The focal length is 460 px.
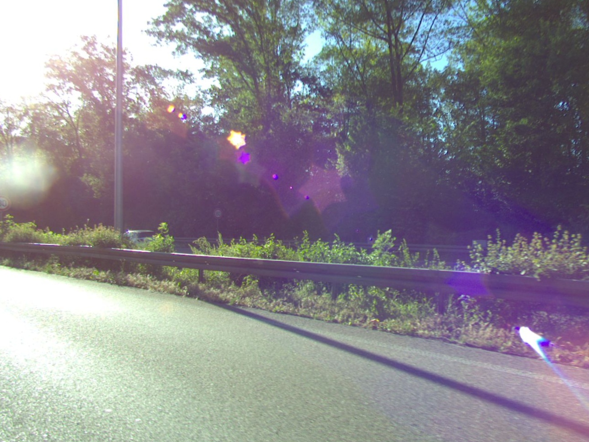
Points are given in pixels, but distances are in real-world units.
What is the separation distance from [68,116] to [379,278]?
7660 centimetres

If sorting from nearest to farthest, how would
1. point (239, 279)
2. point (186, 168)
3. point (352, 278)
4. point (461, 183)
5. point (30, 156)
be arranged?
1. point (352, 278)
2. point (239, 279)
3. point (461, 183)
4. point (186, 168)
5. point (30, 156)

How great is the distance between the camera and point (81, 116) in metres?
61.0

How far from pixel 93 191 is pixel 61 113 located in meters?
26.6

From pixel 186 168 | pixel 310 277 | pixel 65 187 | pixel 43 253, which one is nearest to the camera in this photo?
pixel 310 277

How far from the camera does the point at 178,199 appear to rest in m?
41.8

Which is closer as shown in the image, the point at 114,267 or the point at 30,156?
the point at 114,267

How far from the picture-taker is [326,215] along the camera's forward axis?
30692mm

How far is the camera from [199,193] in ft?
122

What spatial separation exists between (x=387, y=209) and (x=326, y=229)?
542cm

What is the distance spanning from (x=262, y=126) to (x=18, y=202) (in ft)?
131

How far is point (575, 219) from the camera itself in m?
19.3

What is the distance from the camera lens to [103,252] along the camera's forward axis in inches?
522

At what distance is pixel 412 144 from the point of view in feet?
87.4

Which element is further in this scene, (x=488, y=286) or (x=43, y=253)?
(x=43, y=253)

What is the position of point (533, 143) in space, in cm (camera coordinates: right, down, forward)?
(1101, -348, 2003)

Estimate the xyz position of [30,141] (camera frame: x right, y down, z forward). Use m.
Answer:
(-44.58, -13.23, 82.23)

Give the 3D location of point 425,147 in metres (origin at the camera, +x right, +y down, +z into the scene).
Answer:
(8.30, -4.51, 28.04)

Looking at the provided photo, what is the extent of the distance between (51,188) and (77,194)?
393 cm

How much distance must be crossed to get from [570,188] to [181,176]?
2749 centimetres

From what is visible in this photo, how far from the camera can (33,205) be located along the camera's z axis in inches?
2309

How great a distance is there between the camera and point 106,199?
48.6 meters

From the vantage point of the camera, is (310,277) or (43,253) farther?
(43,253)
